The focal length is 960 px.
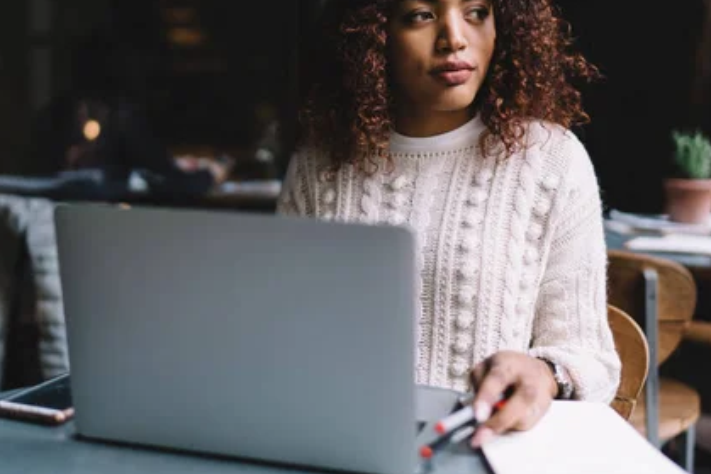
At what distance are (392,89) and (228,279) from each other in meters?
0.82

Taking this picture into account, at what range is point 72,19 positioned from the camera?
12.6 feet

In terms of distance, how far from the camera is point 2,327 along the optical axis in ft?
9.40

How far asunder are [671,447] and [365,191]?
1.91 meters

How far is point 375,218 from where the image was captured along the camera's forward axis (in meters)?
1.52

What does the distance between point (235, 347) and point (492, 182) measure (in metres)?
0.72

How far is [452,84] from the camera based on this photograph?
1407 mm

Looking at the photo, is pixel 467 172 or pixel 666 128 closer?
pixel 467 172

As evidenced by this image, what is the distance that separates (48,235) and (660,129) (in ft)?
7.54

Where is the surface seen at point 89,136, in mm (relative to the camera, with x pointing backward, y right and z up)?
(-3647, -1015, 382)

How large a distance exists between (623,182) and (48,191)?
7.17 feet

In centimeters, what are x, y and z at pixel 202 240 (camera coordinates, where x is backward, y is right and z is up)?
(-83, -13, 0)

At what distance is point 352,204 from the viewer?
1550 millimetres

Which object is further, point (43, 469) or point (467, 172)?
point (467, 172)

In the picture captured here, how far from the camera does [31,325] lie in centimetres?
288

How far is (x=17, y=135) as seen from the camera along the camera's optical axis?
3.93 meters

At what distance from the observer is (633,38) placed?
367 cm

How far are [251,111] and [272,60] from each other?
218mm

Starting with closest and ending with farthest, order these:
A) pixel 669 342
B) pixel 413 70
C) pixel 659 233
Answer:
pixel 413 70
pixel 669 342
pixel 659 233

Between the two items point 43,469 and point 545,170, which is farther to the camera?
point 545,170

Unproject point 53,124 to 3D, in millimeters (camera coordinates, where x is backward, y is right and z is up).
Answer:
(-3674, -1160, 430)

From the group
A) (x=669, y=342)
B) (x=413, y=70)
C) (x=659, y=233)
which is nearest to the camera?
(x=413, y=70)

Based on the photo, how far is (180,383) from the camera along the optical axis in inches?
35.1
